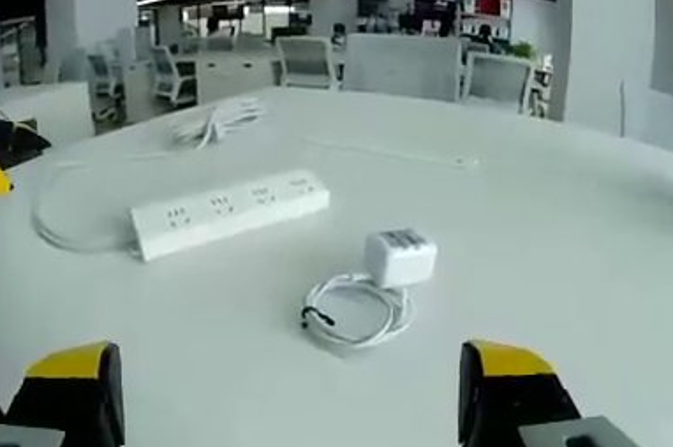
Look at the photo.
Prompt: If the charger seen at (x=400, y=256) and the power strip seen at (x=229, y=212) were packed in a box in reverse order from how the photo shows them, which side would the charger seen at (x=400, y=256) be on, left or right?
Response: left

Prompt: If a flashlight at the charger seen at (x=400, y=256) were aimed straight at the power strip seen at (x=229, y=212), which way across the photo would its beam point, right or left?
Response: left

